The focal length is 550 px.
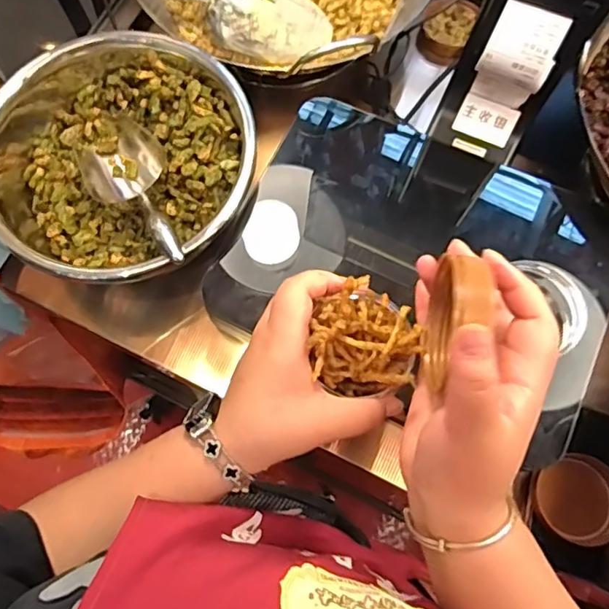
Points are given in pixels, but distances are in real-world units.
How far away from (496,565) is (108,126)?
1.871ft

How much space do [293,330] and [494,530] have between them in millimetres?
158

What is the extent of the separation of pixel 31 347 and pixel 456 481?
26.25 inches

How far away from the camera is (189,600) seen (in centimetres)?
26.7

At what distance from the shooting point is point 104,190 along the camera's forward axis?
600mm

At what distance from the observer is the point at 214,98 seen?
0.588 metres

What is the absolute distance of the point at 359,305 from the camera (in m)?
0.379

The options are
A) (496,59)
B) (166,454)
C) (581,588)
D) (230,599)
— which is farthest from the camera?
(581,588)

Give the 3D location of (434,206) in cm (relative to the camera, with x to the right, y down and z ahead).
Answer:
(13.2, -10.2, 57.2)

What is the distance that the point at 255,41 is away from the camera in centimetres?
60.9

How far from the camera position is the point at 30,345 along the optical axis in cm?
75.9

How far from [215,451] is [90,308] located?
47.9 cm

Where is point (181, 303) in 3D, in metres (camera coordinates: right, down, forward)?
(-0.185, -0.002, 0.810)

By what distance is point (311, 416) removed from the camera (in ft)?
1.137

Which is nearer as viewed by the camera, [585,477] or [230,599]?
[230,599]

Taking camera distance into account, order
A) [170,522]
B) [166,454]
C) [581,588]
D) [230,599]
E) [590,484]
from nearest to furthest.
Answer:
[230,599]
[170,522]
[166,454]
[590,484]
[581,588]

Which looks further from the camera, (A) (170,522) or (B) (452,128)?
(B) (452,128)

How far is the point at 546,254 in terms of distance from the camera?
0.559 m

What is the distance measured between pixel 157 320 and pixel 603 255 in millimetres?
571

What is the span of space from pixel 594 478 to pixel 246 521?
1.201 ft

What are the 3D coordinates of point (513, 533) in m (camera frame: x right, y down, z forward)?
(0.114, 0.126, 0.316)

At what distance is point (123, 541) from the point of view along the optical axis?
0.280 meters

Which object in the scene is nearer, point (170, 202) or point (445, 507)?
point (445, 507)
